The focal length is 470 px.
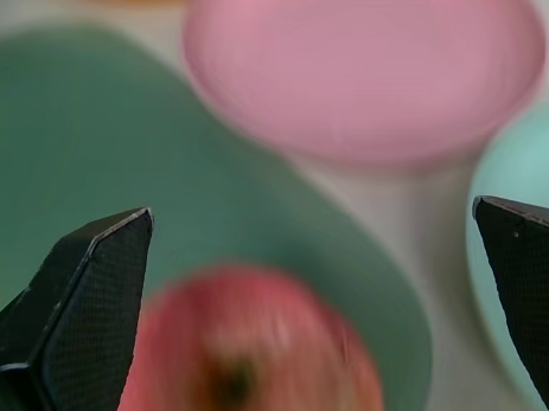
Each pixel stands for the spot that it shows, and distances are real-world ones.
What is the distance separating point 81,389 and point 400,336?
0.145 m

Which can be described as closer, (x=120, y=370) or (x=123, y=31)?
(x=120, y=370)

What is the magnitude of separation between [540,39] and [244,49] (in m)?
0.164

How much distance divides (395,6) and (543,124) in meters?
0.119

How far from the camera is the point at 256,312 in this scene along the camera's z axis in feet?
0.403

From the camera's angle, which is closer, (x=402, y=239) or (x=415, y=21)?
(x=402, y=239)

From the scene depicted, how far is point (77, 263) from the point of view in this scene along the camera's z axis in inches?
2.78

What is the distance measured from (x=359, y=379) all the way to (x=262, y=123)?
147mm

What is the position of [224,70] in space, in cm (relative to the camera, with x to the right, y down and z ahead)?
(-2.8, -7.7, 26.4)

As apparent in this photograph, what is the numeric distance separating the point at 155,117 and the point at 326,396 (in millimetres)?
179

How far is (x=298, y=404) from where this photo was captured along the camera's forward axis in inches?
4.49

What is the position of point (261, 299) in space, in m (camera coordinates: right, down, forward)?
(-0.003, 0.025, 0.125)

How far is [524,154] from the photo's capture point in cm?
21.8

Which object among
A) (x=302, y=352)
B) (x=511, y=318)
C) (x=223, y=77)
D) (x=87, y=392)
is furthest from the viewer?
(x=223, y=77)

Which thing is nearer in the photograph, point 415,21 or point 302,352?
point 302,352

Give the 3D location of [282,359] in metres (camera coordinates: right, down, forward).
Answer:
(0.002, 0.038, 0.117)

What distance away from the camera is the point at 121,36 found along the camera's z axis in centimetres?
28.6

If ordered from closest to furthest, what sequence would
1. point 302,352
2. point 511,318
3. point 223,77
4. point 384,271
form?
point 511,318 < point 302,352 < point 384,271 < point 223,77

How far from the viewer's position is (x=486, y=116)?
0.740ft

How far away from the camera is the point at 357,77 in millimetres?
258

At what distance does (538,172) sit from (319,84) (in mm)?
117

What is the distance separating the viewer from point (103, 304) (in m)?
0.074

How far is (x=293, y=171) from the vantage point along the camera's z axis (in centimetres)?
22.8
